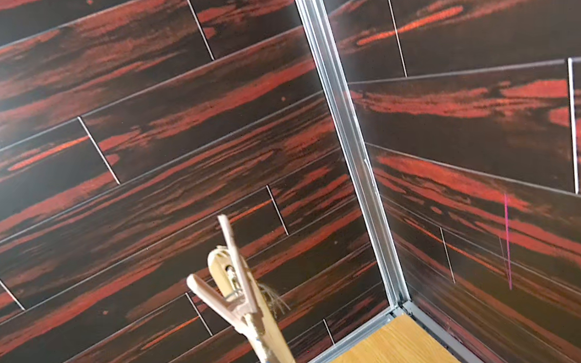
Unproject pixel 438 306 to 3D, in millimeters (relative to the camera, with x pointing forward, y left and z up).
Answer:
(701, -316, -248)

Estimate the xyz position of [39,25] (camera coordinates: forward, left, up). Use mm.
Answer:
(588, 368, 210)

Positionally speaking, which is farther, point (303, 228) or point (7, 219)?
point (303, 228)

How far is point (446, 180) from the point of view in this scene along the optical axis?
1.618 feet

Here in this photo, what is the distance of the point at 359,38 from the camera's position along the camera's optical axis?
0.583 metres

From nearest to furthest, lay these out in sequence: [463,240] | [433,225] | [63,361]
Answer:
[463,240] < [433,225] < [63,361]

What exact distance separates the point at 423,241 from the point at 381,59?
0.313m

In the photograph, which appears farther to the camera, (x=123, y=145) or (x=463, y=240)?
(x=123, y=145)

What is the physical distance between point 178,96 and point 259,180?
20.1 centimetres

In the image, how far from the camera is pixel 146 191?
2.178 feet

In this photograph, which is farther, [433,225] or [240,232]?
[240,232]

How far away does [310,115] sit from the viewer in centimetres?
73.4

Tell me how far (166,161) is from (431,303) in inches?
23.87

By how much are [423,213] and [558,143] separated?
0.301 meters

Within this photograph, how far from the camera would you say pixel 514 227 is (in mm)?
400

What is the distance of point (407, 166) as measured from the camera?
1.938 ft

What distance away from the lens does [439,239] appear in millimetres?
575

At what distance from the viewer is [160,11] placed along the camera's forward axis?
63.0 cm

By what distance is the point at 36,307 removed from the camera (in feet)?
2.099

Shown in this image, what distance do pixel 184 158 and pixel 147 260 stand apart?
0.641ft

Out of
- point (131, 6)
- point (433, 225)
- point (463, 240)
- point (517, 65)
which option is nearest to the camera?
point (517, 65)

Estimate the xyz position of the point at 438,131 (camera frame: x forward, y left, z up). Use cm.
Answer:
(47.0, -20.1, 6.1)

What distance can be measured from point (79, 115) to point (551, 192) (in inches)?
26.47
